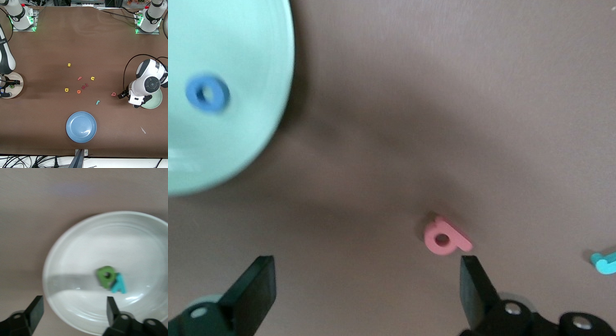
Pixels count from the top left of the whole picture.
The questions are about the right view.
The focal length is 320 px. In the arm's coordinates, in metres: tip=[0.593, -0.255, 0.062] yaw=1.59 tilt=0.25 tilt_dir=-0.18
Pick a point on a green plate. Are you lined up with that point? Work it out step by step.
Green plate: at (220, 16)
Where the gripper would land: (378, 197)
Gap right in the picture: about -0.094 m
Gap up in the picture: about 0.124 m
Picture right, in the arm's axes = (cos(yaw), sin(yaw)) = (cos(1.59), sin(1.59)) = (-0.019, 1.000)
Picture up, in the arm's axes = (-sin(yaw), cos(yaw)) = (-1.000, -0.019)
Move = gap right * picture right + gap up * picture up = -0.094 * (-0.019, 1.000) + 0.124 * (-1.000, -0.019) = (-0.122, -0.096) m
Goal = tip + move = (0.593, -0.255) + (-0.122, -0.096) = (0.471, -0.351) m
Length of the move = sqrt((-0.122)^2 + (-0.096)^2) = 0.155 m
Lined up (within 0.02 m)? 0.155 >= 0.02, so no
